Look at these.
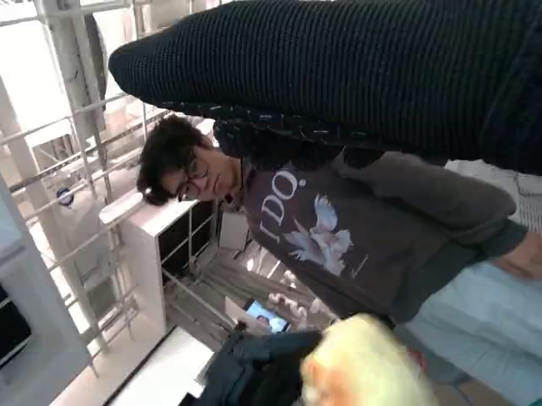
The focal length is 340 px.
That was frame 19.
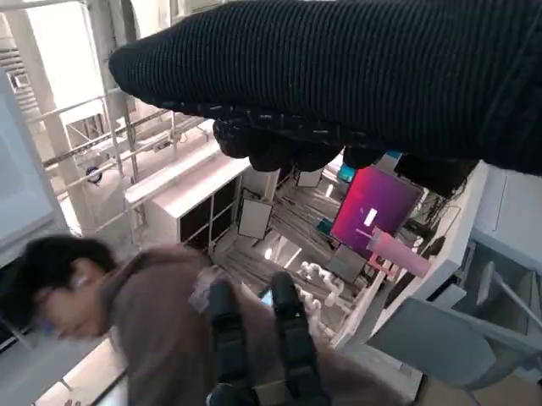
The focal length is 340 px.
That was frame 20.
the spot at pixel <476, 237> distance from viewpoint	58.7 inches.
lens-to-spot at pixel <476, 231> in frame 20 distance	58.6 inches.
